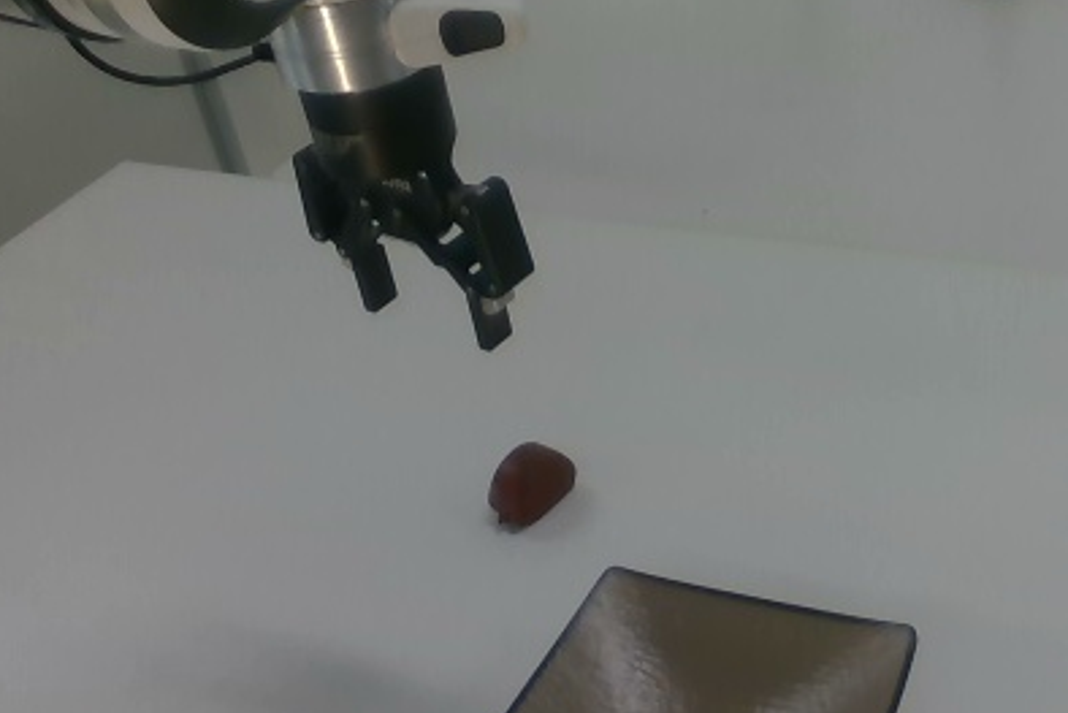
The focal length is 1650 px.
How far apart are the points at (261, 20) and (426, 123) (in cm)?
13.7
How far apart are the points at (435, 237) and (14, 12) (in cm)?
23.6
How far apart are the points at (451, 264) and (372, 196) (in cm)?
5.8
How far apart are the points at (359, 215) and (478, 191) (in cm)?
8.6
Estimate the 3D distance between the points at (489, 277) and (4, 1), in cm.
27.1
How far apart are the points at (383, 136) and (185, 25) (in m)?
0.149
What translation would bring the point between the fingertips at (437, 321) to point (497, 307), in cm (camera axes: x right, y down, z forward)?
3.9, -0.8, -4.8
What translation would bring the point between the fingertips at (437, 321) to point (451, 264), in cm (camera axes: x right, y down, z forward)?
1.6, -3.1, -6.3
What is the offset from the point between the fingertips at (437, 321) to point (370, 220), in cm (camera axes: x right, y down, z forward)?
-3.3, -5.6, -3.5
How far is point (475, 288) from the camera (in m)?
0.884
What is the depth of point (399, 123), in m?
0.838
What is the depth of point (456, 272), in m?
0.887
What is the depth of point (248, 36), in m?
0.734
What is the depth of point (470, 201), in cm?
84.8
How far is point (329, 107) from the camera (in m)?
0.833
